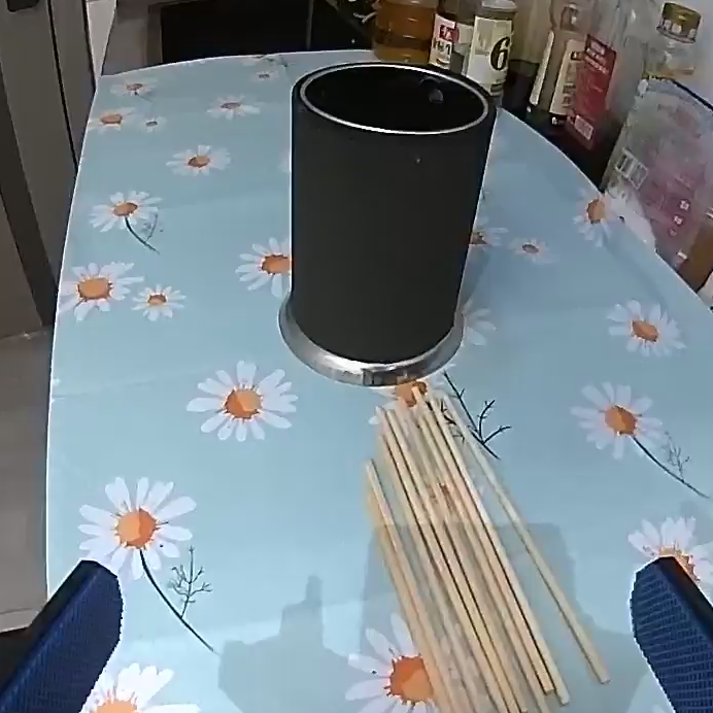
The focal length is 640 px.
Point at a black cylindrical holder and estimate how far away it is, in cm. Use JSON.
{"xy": [392, 144], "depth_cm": 28.0}
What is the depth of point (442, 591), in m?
0.30
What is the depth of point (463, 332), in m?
0.43
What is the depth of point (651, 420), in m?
0.39
